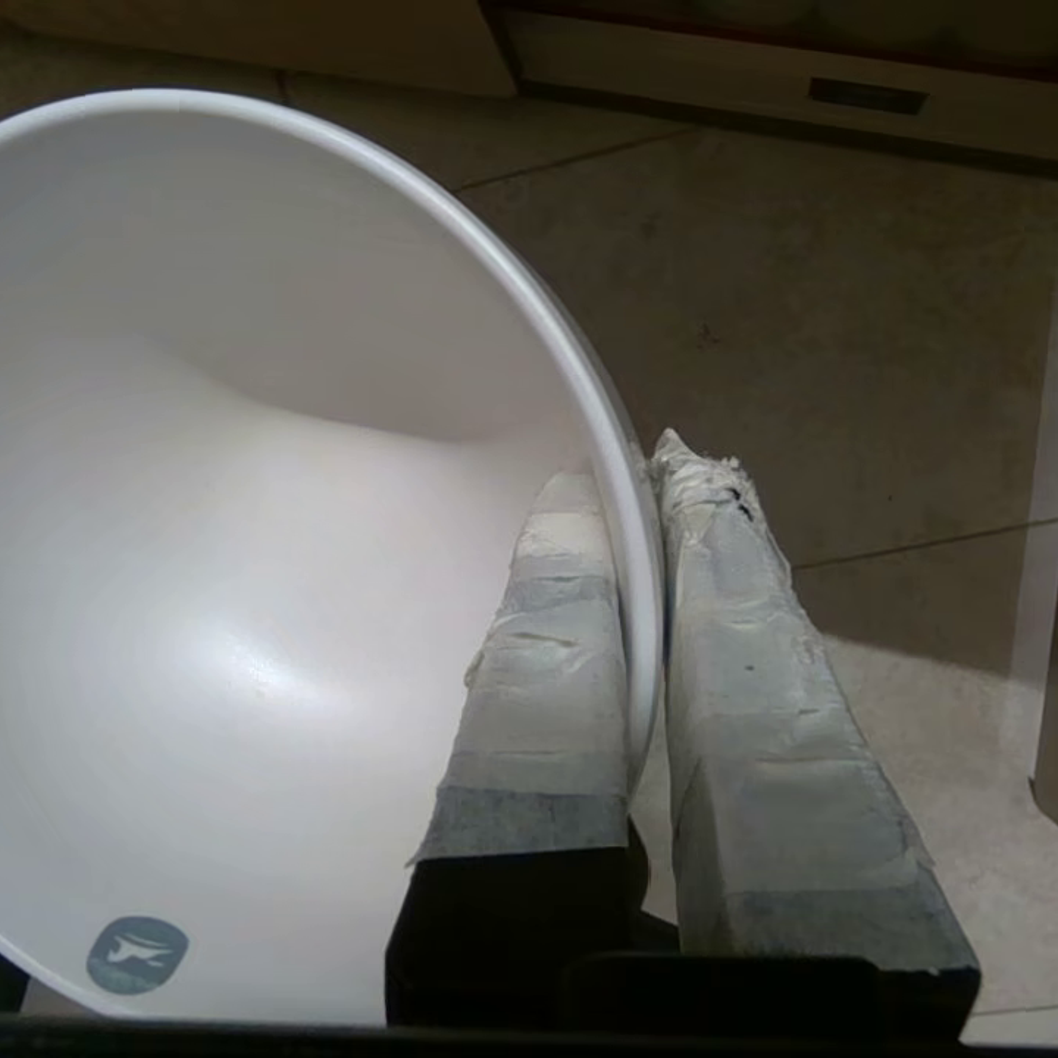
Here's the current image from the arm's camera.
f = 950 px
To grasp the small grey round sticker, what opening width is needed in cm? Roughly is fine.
1

